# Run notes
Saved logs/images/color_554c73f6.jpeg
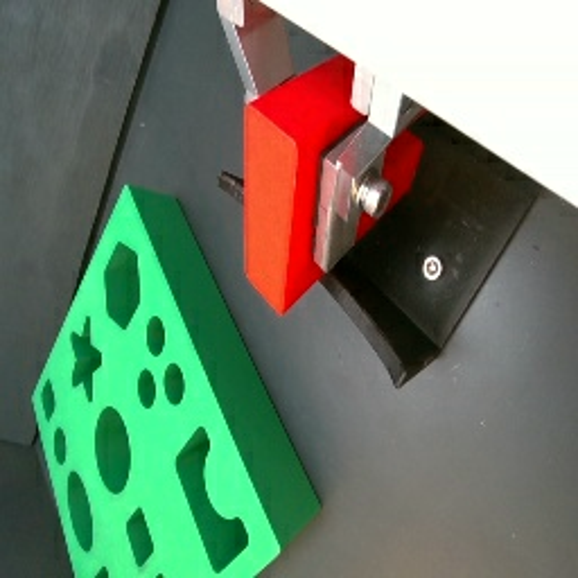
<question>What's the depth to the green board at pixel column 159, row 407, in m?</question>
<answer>About 0.253 m.</answer>
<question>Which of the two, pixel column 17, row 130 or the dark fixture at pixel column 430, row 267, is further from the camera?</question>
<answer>Pixel column 17, row 130, by depth.</answer>
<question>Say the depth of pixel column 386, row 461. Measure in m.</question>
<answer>Estimated at 0.211 m.</answer>
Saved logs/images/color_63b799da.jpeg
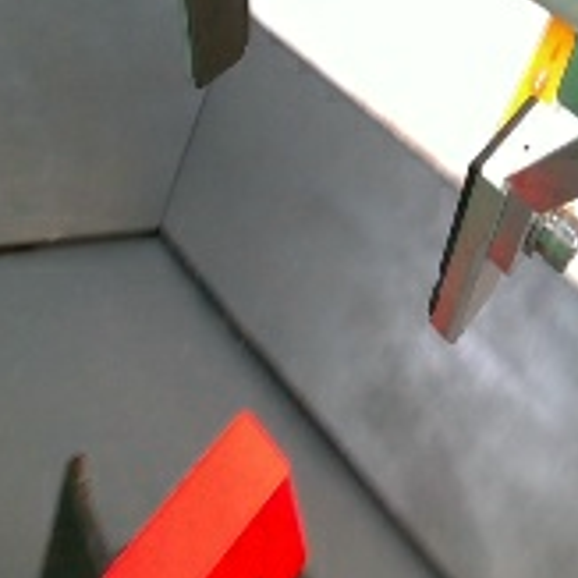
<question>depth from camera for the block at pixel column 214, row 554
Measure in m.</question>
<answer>That's 0.180 m.</answer>
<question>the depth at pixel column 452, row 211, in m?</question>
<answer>Somewhere near 0.472 m.</answer>
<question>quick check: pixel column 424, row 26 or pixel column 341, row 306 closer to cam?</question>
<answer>Pretty sure it's pixel column 341, row 306.</answer>
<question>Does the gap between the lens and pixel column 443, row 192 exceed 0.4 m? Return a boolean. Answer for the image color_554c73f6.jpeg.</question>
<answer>false</answer>
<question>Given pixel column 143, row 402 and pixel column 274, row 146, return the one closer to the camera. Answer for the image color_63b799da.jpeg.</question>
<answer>I'd say pixel column 143, row 402.</answer>
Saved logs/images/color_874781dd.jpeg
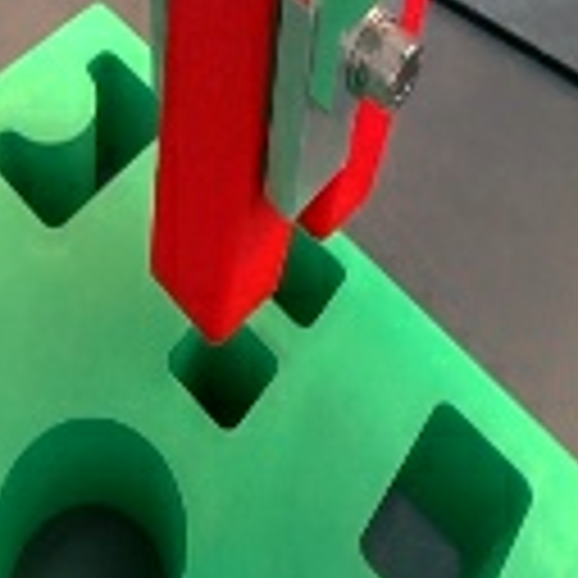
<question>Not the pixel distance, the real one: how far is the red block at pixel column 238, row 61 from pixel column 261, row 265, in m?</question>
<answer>I'd say 0.046 m.</answer>
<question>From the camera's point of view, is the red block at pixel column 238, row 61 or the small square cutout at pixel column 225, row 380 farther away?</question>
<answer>The more distant is the small square cutout.</answer>
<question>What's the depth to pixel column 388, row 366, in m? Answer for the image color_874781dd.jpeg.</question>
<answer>0.236 m or so.</answer>
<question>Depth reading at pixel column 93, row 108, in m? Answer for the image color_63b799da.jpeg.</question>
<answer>Approximately 0.460 m.</answer>
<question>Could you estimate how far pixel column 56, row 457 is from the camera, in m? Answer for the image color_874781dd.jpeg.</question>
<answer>The depth is 0.210 m.</answer>
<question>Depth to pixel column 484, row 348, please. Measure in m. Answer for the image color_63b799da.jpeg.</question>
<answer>Close to 0.424 m.</answer>
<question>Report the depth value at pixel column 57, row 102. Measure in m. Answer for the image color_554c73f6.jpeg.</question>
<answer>I'd say 0.340 m.</answer>
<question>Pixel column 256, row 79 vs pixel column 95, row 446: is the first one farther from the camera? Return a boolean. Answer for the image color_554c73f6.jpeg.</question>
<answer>false</answer>
